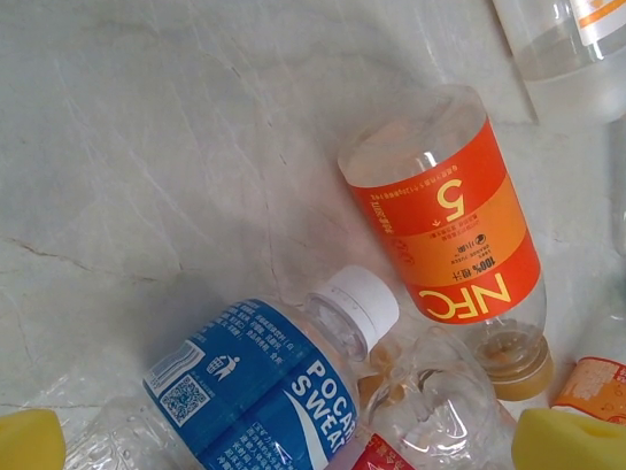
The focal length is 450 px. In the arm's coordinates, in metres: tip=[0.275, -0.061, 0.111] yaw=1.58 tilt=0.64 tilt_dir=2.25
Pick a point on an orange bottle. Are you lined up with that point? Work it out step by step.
Orange bottle: at (424, 171)
Spot straight below the gripper: (207, 372)
Error right in the picture ≈ 0.079 m
Error up in the picture ≈ 0.062 m
Picture right, in the arm's axes = (cos(yaw), sin(yaw)) = (cos(1.58), sin(1.58)) = (-0.009, 1.000)
Picture up, in the arm's axes = (-sin(yaw), cos(yaw)) = (-1.000, -0.009)
Move = error right · picture right + error up · picture up = 0.079 · (-0.009, 1.000) + 0.062 · (-1.000, -0.009) = (-0.063, 0.078) m
Goal = tip + move = (0.275, -0.061) + (-0.063, 0.078) = (0.212, 0.017) m
Distance to move = √((-0.063)² + 0.078²) = 0.100 m
Lined up (within 0.02 m)? 0.100 ≥ 0.02, so no
